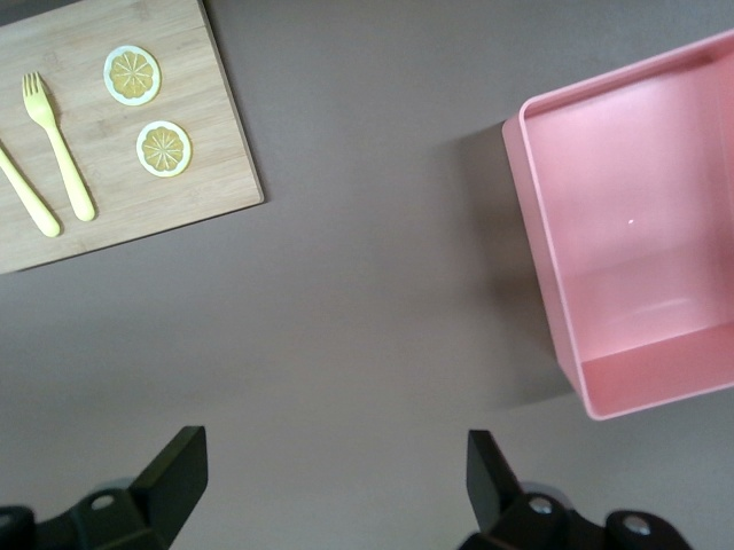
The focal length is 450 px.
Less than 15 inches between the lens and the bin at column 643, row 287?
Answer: no
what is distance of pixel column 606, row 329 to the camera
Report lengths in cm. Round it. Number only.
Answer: 53
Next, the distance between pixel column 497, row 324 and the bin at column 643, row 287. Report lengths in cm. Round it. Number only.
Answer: 17
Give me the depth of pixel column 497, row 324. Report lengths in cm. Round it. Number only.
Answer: 53
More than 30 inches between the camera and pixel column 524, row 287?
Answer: no
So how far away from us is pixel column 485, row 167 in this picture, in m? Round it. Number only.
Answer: 0.49
